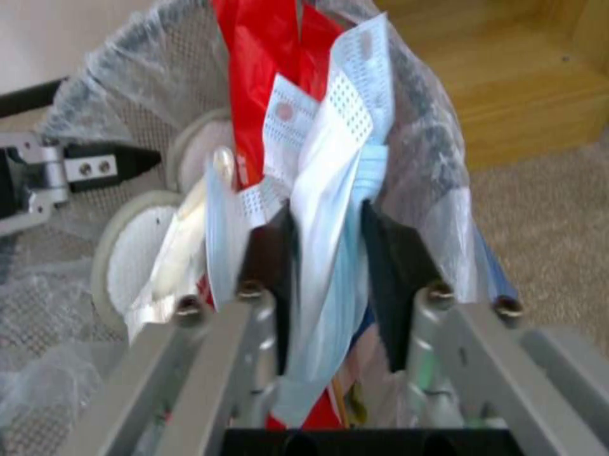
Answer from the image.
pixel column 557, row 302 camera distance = 417 millimeters
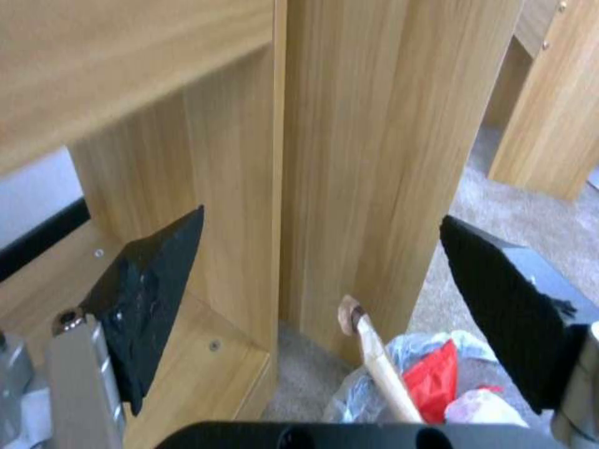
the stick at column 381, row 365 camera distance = 216 millimeters
